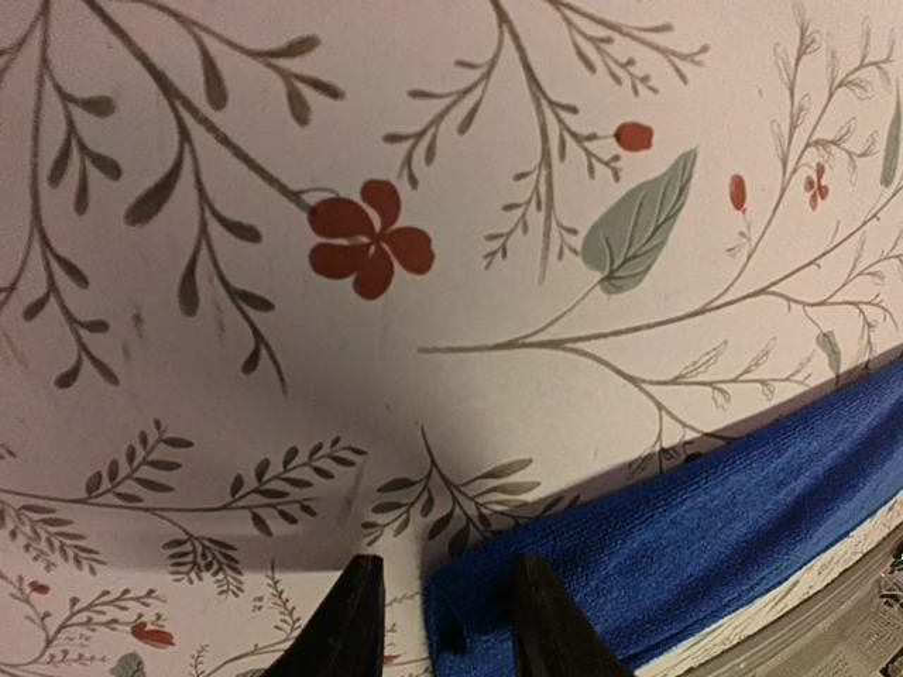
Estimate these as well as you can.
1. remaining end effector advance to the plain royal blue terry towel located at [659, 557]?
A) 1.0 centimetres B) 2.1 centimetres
B
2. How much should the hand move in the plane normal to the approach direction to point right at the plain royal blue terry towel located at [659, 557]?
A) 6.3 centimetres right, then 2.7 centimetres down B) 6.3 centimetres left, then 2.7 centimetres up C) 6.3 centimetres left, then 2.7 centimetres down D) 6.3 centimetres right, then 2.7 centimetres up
A
